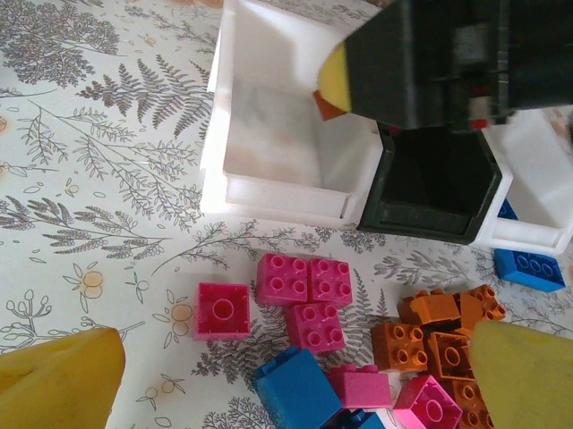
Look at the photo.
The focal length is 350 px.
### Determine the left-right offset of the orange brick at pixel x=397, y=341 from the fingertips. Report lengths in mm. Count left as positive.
-74

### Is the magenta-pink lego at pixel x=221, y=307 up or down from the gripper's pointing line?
down

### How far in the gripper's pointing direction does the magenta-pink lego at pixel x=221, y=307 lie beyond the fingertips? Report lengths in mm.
97

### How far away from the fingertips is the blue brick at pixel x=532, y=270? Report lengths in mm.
339

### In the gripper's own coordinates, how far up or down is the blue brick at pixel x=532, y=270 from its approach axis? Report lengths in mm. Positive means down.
124

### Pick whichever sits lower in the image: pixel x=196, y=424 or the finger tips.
Pixel x=196, y=424

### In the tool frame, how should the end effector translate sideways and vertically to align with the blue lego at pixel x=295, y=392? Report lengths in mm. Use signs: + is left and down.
(-2, 102)

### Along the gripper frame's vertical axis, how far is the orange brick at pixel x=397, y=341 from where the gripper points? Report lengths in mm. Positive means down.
117

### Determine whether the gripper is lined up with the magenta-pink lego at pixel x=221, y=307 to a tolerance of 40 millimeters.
Nope

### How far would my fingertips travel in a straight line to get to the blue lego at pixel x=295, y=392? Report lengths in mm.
120

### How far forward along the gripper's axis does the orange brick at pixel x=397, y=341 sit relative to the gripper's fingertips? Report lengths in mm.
113

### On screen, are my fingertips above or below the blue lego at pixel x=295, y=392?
Above

